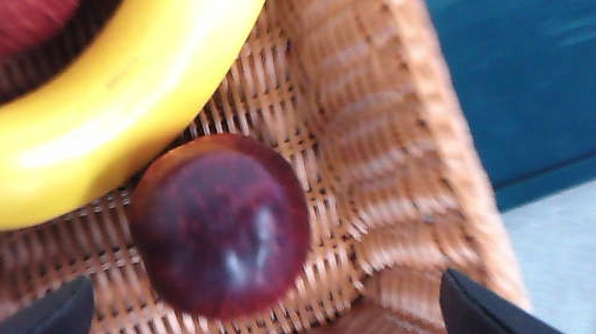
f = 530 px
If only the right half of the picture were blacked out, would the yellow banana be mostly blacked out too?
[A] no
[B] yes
[A]
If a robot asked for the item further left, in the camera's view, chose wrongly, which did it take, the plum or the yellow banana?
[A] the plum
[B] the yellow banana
[A]
